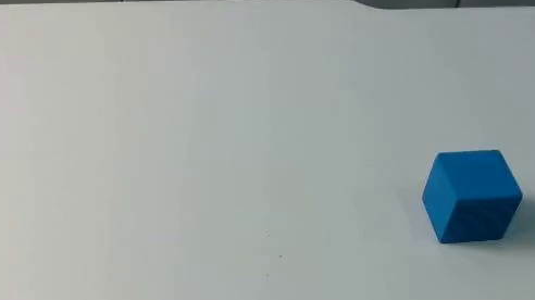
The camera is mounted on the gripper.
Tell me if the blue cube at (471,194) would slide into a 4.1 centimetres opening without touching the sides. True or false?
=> False
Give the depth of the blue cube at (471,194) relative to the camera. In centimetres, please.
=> About 48.6 centimetres.
